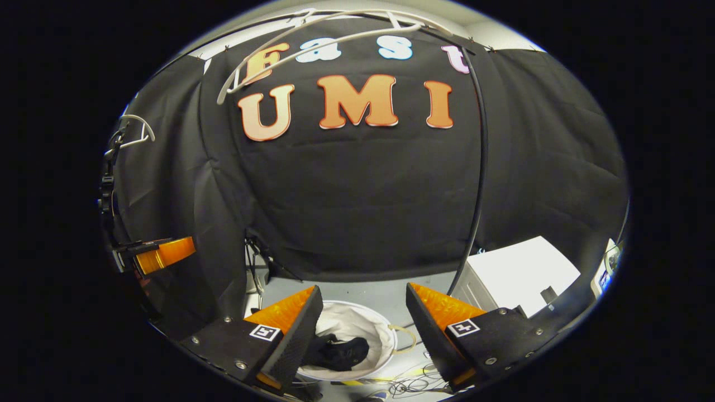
> How far into the scene is the spot at pixel (401, 252), counting from the camera? Use a full sentence.
The distance from the camera to the spot at pixel (401, 252) is 1004 mm.
> Given the spot at pixel (311, 260) and the spot at pixel (286, 166), return the one farther from the camera. Use a full sentence.
Given the spot at pixel (311, 260) and the spot at pixel (286, 166), the farther one from the lens is the spot at pixel (311, 260).
> What depth does the camera see the spot at pixel (404, 221) at? Use a full sentence.
The distance between the lens and the spot at pixel (404, 221) is 932 mm.
> Say how far the spot at pixel (350, 177) is from the spot at pixel (286, 166). Use a full sentence.
distance from the spot at pixel (350, 177) to the spot at pixel (286, 166) is roughly 335 mm
> The spot at pixel (299, 261) is how far from the camera? Use a full sentence.
Seen from the camera, the spot at pixel (299, 261) lies at a depth of 1043 mm.
> Between the spot at pixel (311, 260) and the spot at pixel (299, 261), what's the distance? Use a full sentence.
distance from the spot at pixel (311, 260) to the spot at pixel (299, 261) is roughly 84 mm
> The spot at pixel (350, 177) — depth? Use a full sentence.
The distance from the camera to the spot at pixel (350, 177) is 859 mm.
> How much distance separates the camera from the spot at pixel (245, 90)? Use a full sentence.
From where the picture was taken, the spot at pixel (245, 90) is about 651 mm away.
